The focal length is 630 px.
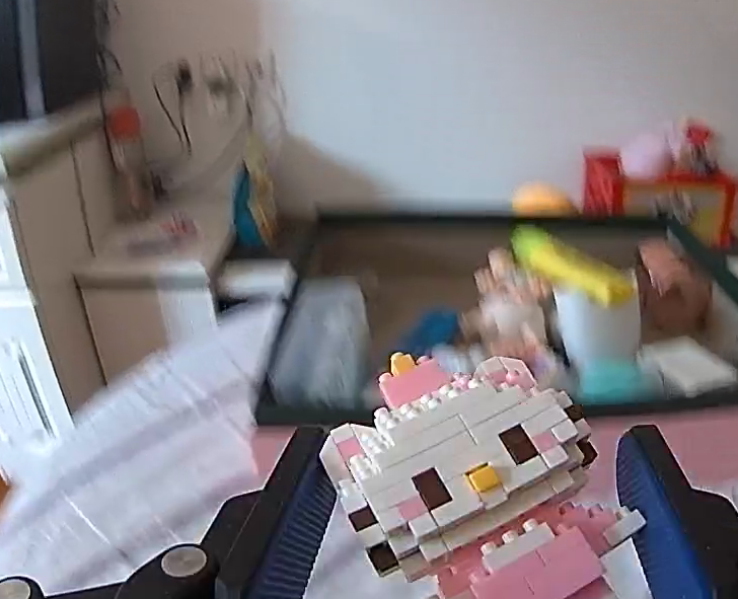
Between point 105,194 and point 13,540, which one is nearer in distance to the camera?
point 13,540

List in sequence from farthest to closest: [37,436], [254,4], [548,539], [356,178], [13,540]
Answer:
[356,178] > [254,4] > [37,436] > [13,540] > [548,539]

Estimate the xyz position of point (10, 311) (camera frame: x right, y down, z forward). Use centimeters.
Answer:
(-66.4, 2.7, 101.4)

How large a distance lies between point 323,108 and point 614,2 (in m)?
0.712

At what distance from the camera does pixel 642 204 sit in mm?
1238

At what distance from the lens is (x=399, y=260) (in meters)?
0.467

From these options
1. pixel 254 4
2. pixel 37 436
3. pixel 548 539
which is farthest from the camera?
pixel 254 4

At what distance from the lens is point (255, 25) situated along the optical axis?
1286 mm

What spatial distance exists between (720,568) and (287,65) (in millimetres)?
1395

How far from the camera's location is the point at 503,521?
0.092m

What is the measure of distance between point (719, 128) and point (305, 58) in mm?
1026

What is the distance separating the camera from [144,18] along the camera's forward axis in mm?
1276

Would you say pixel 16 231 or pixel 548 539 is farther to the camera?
pixel 16 231

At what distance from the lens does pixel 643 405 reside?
0.816 ft

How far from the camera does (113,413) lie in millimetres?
337

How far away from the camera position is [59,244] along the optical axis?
42.99 inches

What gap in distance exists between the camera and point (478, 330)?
36.1cm

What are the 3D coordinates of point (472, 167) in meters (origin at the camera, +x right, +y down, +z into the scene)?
(0.238, -0.308, 1.421)

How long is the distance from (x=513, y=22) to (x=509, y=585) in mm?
1380

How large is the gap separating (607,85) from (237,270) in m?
0.926

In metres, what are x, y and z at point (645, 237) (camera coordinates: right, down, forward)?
(0.213, -0.048, 0.450)

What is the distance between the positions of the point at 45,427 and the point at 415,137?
1.027 m

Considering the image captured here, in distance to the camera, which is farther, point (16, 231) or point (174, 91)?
point (174, 91)
